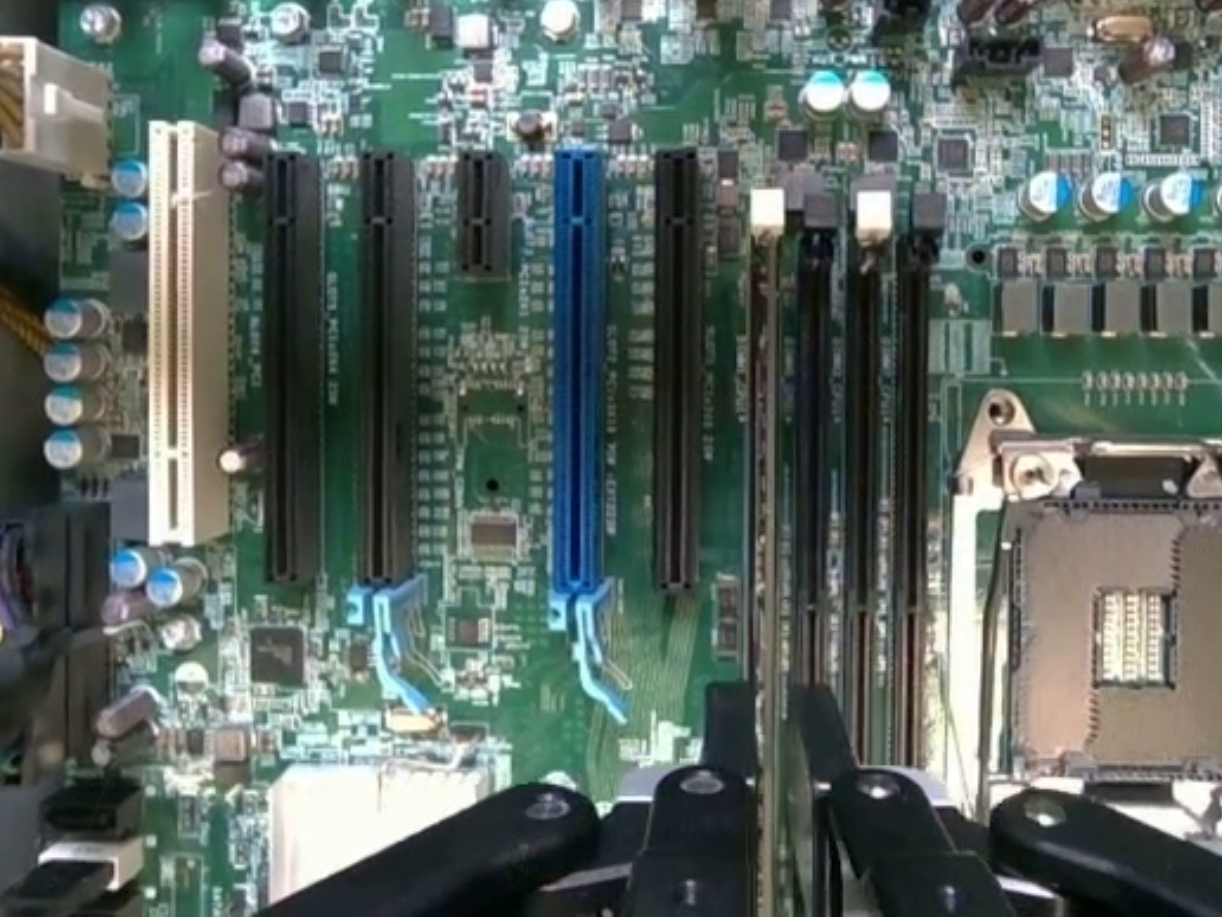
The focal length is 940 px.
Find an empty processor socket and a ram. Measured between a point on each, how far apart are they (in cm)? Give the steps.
Empty processor socket: pixel (1137, 636), depth: about 19.5 cm
Ram: pixel (763, 446), depth: about 19.3 cm
Difference across the image: about 8.9 cm
Depth difference = 19.5 - 19.3 = 0.2 cm
Total distance = sqrt(difference across the image^2 + depth difference^2) = sqrt(8.9^2 + 0.2^2) = 8.9 cm
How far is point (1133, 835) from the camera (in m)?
0.09
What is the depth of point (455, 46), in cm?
20.0
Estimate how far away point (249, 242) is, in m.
0.20
